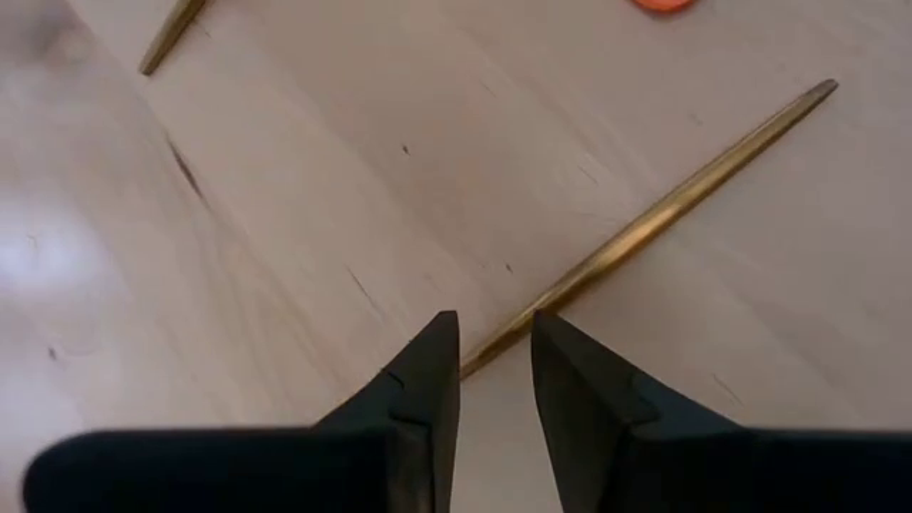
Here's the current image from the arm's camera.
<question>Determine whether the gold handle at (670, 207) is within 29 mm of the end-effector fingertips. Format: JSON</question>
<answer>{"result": false}</answer>
